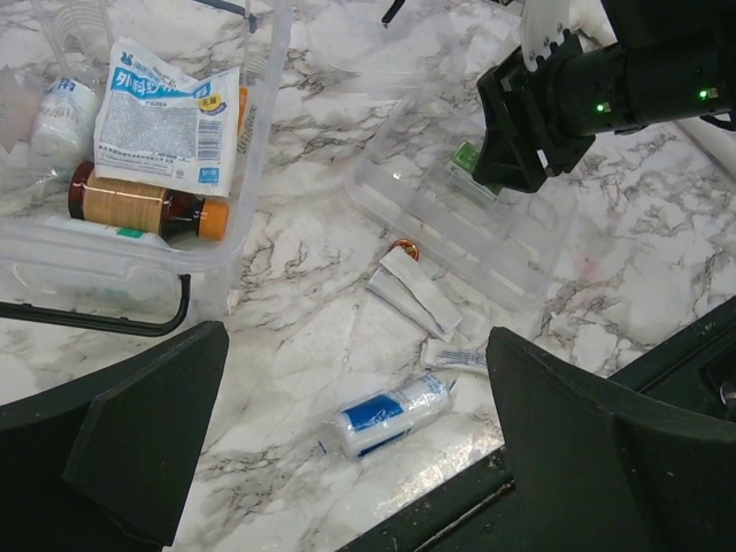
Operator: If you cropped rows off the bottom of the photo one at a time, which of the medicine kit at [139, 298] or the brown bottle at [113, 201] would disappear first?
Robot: the medicine kit
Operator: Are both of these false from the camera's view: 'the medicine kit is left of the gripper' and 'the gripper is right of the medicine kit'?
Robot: no
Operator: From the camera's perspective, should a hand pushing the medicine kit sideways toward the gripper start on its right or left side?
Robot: left
